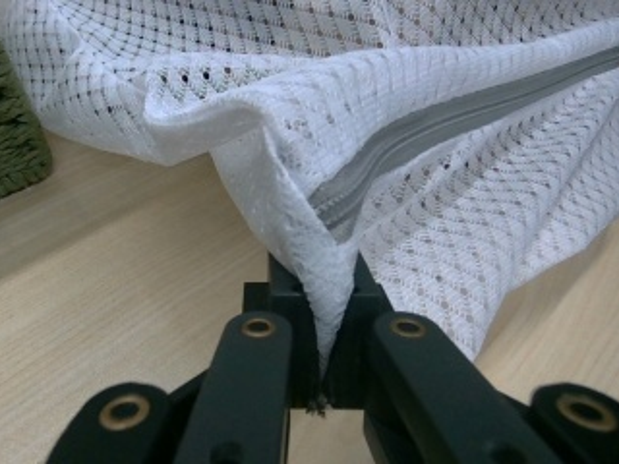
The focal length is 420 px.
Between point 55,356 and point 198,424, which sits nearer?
point 198,424

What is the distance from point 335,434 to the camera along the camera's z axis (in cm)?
14.0

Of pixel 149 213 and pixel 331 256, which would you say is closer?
pixel 331 256

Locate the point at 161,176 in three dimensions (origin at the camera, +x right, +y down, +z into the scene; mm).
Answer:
(-68, -25, 187)

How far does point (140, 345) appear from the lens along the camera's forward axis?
0.465ft

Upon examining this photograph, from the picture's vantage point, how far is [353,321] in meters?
0.083

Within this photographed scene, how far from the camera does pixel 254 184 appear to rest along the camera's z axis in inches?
3.71

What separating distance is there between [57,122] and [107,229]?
0.046 m

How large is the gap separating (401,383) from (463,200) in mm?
121

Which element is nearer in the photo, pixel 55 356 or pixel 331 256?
pixel 331 256

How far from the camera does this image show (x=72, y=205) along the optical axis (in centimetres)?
16.8

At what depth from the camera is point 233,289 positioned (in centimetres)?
16.3

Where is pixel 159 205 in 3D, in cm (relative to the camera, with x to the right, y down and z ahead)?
(-6.5, -1.1, 17.8)

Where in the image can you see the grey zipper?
(453, 120)

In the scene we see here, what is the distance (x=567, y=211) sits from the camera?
19.3cm

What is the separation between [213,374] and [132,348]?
9.5 cm

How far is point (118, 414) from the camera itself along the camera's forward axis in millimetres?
55

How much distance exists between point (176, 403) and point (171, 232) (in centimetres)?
12.1
